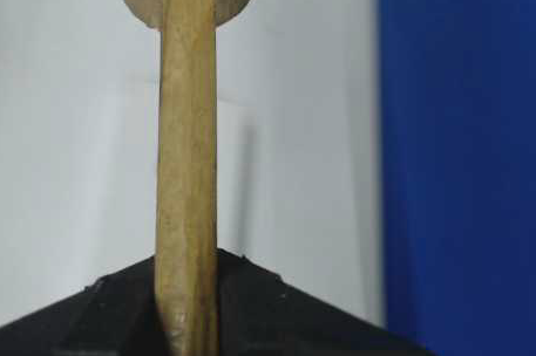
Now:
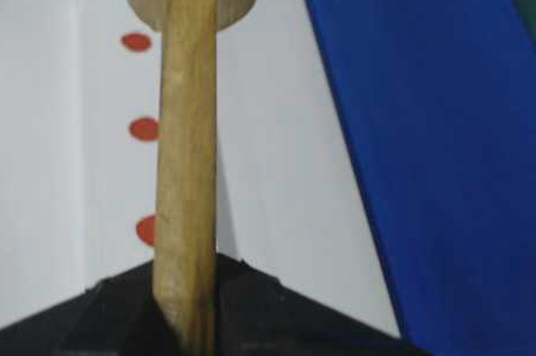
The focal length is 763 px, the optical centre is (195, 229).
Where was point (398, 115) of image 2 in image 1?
[445, 302]
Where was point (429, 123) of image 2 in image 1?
[479, 320]
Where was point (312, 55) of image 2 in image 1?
[364, 201]
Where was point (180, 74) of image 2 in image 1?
moved
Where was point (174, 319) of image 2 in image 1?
moved
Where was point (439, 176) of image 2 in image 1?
out of view
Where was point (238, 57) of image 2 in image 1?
[281, 187]
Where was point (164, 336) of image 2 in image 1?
moved
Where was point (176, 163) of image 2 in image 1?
moved
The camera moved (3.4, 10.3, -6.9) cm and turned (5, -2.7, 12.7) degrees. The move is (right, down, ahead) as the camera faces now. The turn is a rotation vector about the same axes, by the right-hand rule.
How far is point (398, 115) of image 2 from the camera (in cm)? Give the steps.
Same point in image 1: (445, 302)
Lens distortion: small
Without the rotation = (445, 302) rotated by (-5, 2.7, -12.7) degrees = (505, 309)
Shift in y = 309 - 115 = 194 px
Pixels from centre = 309 - 229 = 80 px
Depth = (focal length * move down - pixels from centre * move ahead) / shift = (763 * 10.3 - 80 * (-6.9)) / 194 = (7858.9 - (-552)) / 194 = 8410.9 / 194 = 43.4 cm
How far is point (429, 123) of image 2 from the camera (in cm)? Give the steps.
Same point in image 1: (479, 320)
Lens distortion: small
Without the rotation = (479, 320) rotated by (-5, 2.7, -12.7) degrees = (545, 319)
Shift in y = 319 - 123 = 196 px
Pixels from centre = 319 - 229 = 90 px
Depth = (focal length * move down - pixels from centre * move ahead) / shift = (763 * 10.3 - 90 * (-6.9)) / 196 = (7858.9 - (-621)) / 196 = 8479.9 / 196 = 43.3 cm
